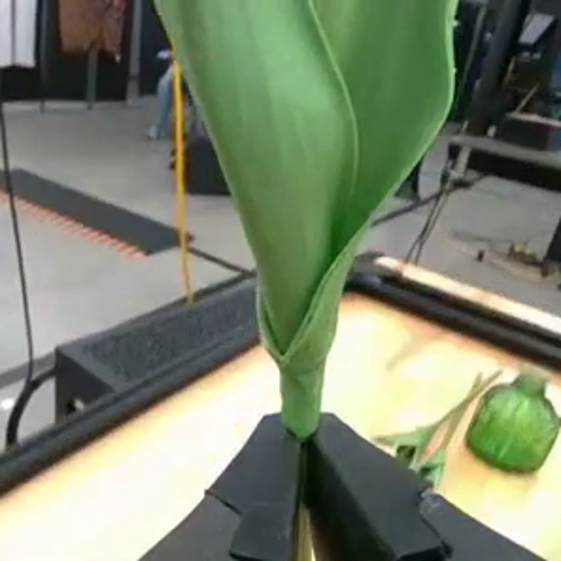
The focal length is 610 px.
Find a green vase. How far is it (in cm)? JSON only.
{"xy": [518, 424], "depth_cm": 50.0}
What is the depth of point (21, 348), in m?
2.185
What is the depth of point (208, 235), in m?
3.592
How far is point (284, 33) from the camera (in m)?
0.079
